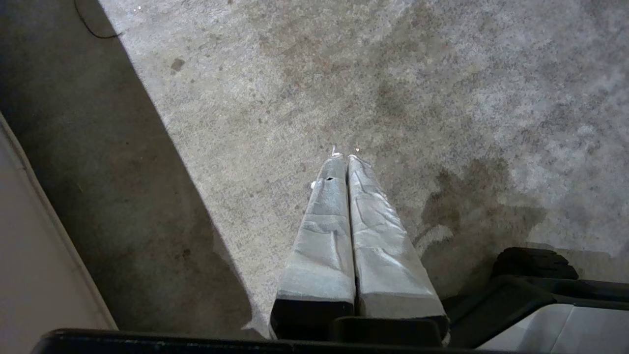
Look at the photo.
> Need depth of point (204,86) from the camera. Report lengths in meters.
0.542 meters
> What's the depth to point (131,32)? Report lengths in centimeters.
53.8 centimeters
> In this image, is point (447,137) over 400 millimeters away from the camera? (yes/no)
Yes
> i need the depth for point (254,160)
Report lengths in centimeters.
54.9 centimeters
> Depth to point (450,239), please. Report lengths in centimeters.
55.4 centimeters
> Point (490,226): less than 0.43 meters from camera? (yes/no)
No
